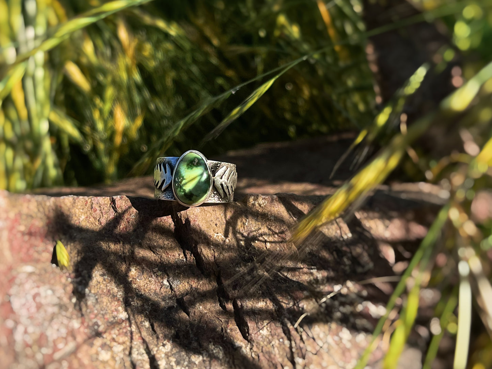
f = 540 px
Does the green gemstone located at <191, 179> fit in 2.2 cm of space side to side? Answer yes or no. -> Yes.
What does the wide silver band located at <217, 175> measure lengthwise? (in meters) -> around 0.023 m
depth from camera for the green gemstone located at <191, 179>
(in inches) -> It's 5.7 in away.
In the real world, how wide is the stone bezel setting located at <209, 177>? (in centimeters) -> 1.1 cm
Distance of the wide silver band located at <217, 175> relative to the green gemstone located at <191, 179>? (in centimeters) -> Close to 0.9 cm.
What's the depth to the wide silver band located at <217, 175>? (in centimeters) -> Depth: 15.1 cm.
